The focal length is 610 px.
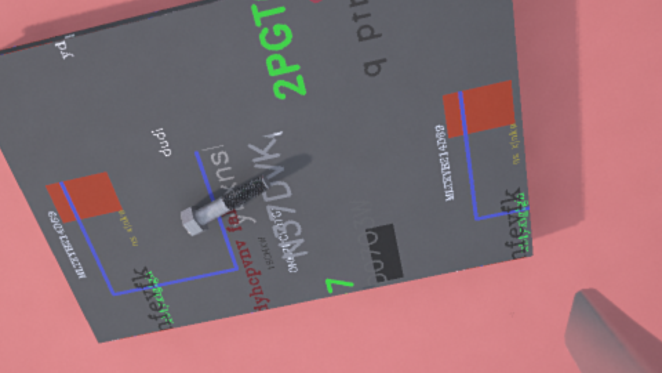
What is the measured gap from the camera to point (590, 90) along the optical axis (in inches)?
8.49

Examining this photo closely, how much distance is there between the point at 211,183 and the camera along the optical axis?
0.212m

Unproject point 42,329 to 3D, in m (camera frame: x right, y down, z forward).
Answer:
(-0.120, 0.059, 0.251)

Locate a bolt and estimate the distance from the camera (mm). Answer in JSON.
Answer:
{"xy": [222, 205], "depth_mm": 208}

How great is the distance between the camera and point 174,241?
223mm

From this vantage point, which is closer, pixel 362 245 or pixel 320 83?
pixel 320 83

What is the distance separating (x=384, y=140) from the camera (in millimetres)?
208

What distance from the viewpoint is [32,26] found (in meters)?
0.193

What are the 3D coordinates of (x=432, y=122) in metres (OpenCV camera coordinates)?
(0.034, -0.022, 0.206)

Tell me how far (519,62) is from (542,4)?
20 mm

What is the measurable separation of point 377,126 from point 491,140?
0.040m

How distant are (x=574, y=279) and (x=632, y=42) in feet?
0.321

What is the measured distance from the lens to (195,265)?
8.99 inches

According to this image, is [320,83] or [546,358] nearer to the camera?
[320,83]

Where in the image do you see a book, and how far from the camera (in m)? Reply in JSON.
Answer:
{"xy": [293, 101], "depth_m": 0.200}

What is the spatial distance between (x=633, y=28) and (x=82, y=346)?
24.4 centimetres

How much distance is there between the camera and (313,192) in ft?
0.710

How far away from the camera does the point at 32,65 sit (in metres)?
0.188
